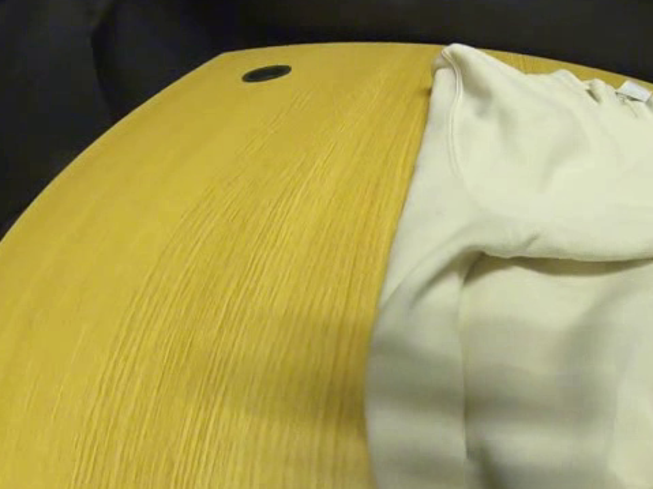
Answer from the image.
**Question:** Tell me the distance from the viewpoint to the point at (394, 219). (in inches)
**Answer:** 9.0 in

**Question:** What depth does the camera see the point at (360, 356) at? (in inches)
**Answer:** 6.6 in

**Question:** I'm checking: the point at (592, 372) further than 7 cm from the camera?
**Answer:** yes

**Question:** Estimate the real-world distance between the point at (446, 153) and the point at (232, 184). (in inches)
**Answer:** 5.3 in

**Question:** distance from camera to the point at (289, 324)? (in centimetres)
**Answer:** 18.7 cm

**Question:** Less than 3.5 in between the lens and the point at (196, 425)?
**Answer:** no

